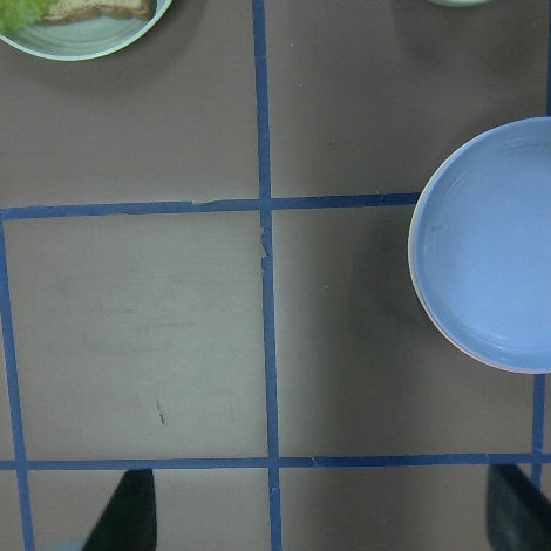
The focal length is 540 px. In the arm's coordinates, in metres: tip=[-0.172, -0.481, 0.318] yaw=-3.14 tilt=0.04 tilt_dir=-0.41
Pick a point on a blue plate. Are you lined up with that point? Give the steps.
Blue plate: pixel (528, 245)
Going straight down, the gripper lands at: (304, 311)
Error right in the picture ≈ 0.192 m
Error up in the picture ≈ 0.056 m
Picture right, in the arm's axes = (cos(yaw), sin(yaw)) = (cos(-3.14), sin(-3.14)) = (-1.000, -0.002)
Picture up, in the arm's axes = (-sin(yaw), cos(yaw)) = (0.002, -1.000)
Move = error right · picture right + error up · picture up = 0.192 · (-1.000, -0.002) + 0.056 · (0.002, -1.000) = (-0.192, -0.056) m
Target = tip + move = (-0.172, -0.481) + (-0.192, -0.056) = (-0.364, -0.537) m
Length of the move = √((-0.192)² + (-0.056)²) = 0.200 m
Lined up (within 0.02 m)? 0.200 ≥ 0.02, so no
